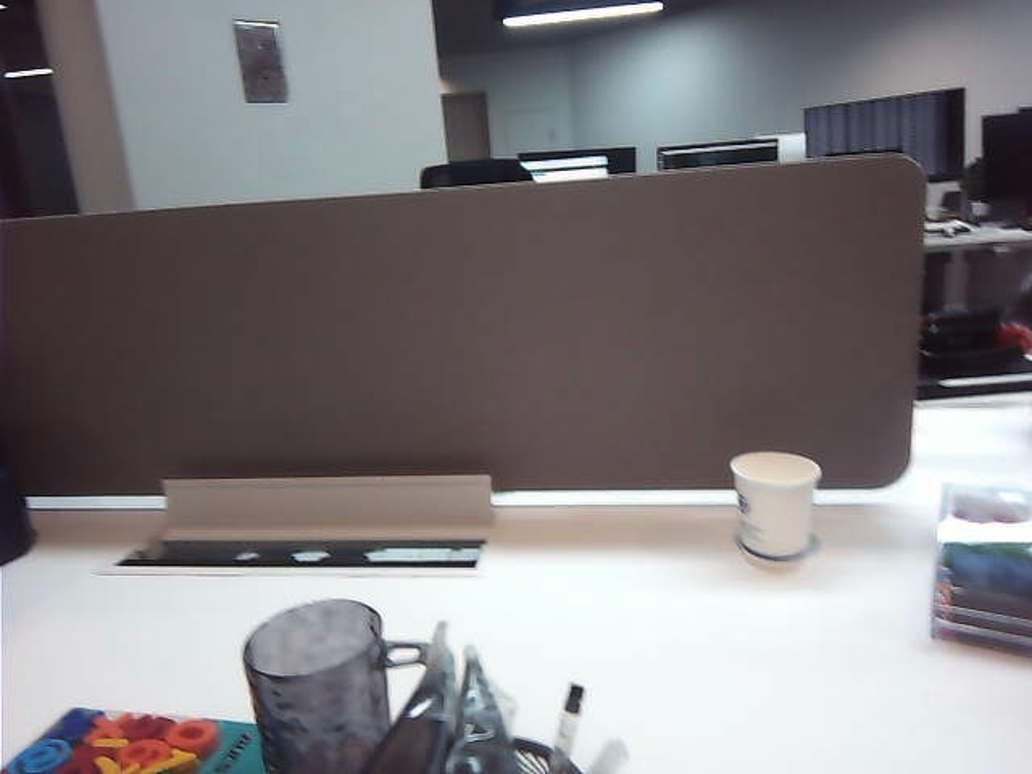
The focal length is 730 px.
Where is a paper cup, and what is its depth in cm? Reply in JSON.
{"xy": [776, 482], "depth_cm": 61.8}
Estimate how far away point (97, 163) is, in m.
2.170
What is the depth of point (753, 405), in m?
0.732
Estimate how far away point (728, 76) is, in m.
4.765
